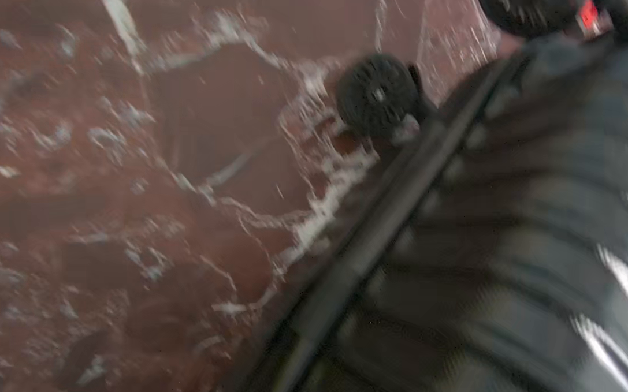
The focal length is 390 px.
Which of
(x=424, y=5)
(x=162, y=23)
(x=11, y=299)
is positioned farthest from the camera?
(x=424, y=5)

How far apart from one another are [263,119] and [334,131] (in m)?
0.054

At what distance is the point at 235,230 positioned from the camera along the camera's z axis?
0.930ft

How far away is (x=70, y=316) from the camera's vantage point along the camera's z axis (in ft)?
0.825

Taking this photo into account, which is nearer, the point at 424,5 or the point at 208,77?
the point at 208,77

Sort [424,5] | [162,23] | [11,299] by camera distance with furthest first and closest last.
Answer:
[424,5], [162,23], [11,299]

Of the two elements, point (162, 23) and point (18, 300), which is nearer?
point (18, 300)

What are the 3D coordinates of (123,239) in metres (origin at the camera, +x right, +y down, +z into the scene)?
(-0.110, 0.027, 0.264)

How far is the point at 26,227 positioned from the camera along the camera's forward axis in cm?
25.2

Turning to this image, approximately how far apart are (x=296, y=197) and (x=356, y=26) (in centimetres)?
14.0

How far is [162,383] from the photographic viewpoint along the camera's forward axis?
0.259m

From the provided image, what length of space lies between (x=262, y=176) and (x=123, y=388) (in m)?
0.149

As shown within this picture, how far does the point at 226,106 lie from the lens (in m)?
0.291

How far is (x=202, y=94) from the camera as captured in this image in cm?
28.8

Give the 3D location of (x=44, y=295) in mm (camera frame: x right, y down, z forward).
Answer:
(-144, 54, 250)

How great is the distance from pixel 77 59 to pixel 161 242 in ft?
0.353

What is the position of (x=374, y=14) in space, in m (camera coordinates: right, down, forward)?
(0.054, -0.139, 0.335)

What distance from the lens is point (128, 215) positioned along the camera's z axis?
0.874 feet

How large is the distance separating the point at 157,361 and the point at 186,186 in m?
0.105

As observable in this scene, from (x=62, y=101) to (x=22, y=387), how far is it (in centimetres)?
14.9

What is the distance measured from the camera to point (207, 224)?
27.9 centimetres

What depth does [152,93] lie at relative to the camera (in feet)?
0.914

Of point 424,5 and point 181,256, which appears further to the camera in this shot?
point 424,5
